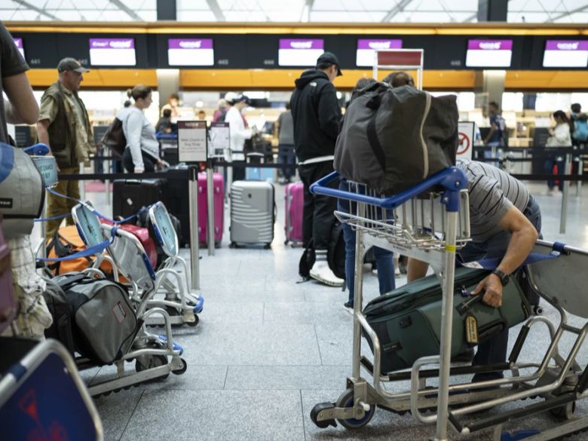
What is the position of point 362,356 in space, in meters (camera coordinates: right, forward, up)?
(0.29, 2.47, -0.57)

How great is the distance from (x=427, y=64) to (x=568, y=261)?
1039 centimetres

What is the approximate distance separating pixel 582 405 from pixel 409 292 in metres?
1.07

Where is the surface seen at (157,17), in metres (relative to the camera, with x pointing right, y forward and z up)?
(-2.76, 11.92, 4.11)

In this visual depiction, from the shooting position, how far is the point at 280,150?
40.3ft

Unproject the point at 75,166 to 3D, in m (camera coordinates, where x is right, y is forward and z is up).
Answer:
(-2.01, 5.39, 0.50)

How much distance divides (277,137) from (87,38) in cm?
543

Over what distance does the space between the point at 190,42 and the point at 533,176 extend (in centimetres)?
844

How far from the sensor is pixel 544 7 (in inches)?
651

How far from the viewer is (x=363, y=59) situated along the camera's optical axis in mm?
11992

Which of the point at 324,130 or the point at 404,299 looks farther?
the point at 324,130

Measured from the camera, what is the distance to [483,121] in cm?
1331

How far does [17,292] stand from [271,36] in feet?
36.1

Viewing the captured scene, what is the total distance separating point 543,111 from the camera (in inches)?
633

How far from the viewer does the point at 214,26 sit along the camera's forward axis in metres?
11.8

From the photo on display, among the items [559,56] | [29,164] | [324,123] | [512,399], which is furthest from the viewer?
[559,56]

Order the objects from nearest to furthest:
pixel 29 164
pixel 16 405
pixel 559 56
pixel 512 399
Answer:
1. pixel 16 405
2. pixel 29 164
3. pixel 512 399
4. pixel 559 56

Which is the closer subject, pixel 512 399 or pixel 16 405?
pixel 16 405

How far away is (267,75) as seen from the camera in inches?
596

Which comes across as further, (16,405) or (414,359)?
(414,359)

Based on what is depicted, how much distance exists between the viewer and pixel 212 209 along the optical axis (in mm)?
5726

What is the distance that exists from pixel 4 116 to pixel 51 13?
15.8 m

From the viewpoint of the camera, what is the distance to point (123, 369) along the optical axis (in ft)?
8.74
